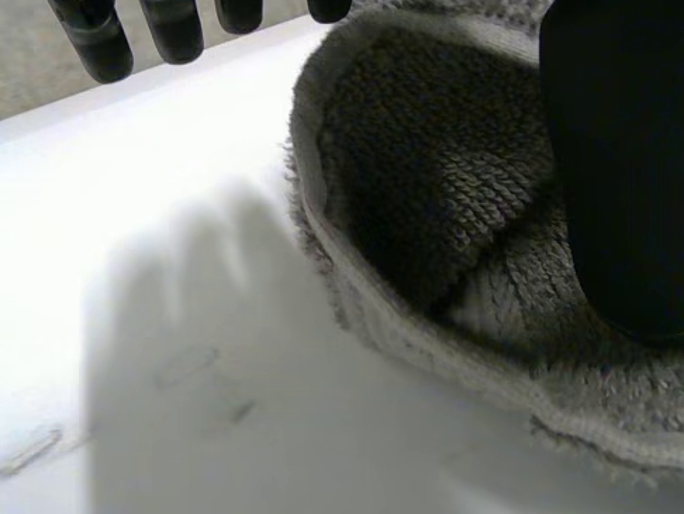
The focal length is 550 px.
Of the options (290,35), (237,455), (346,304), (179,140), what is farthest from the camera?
(290,35)

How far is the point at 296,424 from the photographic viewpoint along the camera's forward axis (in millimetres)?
119

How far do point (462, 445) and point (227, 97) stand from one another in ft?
1.107

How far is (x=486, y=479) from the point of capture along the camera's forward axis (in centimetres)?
9.8

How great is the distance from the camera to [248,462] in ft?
0.376

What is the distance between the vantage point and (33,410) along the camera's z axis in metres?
0.146

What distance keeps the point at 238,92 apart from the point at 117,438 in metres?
0.309

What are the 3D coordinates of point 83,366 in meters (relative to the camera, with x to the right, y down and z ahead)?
(-0.072, 0.031, 0.157)

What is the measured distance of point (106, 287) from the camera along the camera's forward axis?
0.193m

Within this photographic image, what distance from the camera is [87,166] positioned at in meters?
0.328

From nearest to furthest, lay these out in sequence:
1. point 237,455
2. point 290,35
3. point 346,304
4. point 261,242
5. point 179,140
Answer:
point 237,455, point 346,304, point 261,242, point 179,140, point 290,35

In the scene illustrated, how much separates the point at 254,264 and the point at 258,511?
0.089m

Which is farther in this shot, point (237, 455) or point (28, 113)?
point (28, 113)

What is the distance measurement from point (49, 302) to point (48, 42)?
1.661 ft

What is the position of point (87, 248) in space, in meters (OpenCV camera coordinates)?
(-0.103, -0.004, 0.226)

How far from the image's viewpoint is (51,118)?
50.9 cm

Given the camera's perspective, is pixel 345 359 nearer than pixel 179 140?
Yes

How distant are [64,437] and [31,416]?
17 millimetres

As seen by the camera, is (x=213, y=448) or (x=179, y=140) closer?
(x=213, y=448)

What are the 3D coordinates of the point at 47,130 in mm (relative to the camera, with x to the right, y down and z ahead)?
(-249, -107, 463)

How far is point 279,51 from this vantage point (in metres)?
0.495

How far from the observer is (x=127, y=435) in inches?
5.11

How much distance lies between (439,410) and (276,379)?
0.040 metres
